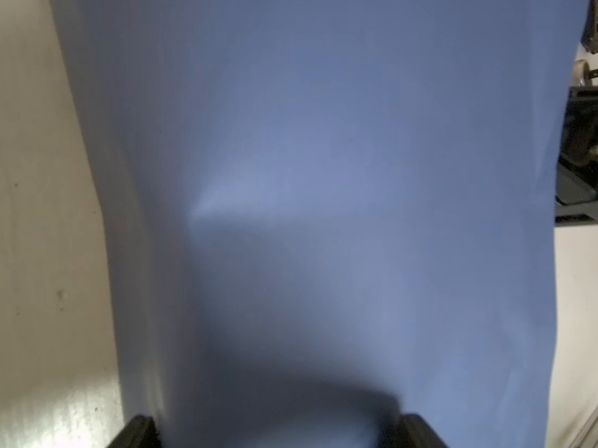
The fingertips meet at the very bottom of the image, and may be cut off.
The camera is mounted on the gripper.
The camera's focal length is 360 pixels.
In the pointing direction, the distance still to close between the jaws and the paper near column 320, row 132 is 0.008 metres.
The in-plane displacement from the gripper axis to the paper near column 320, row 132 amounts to 0.009 metres to the right and 0.073 metres up.
